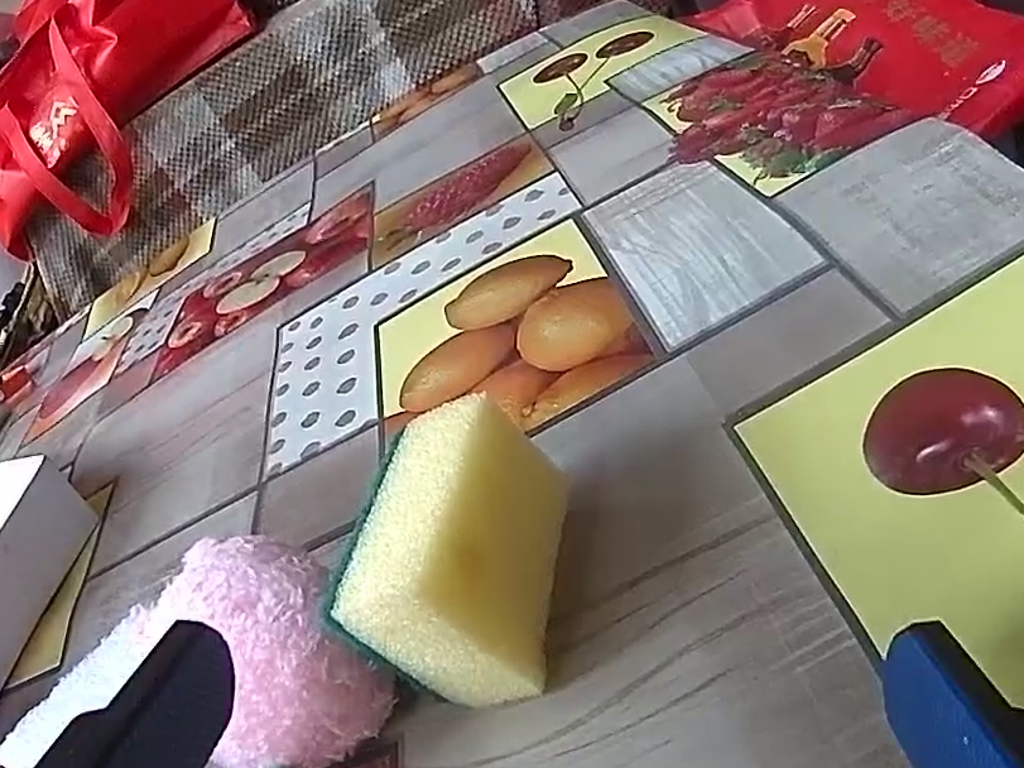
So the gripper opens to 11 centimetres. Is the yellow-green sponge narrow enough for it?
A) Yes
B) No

A) Yes

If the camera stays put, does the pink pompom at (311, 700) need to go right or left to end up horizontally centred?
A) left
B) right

B) right

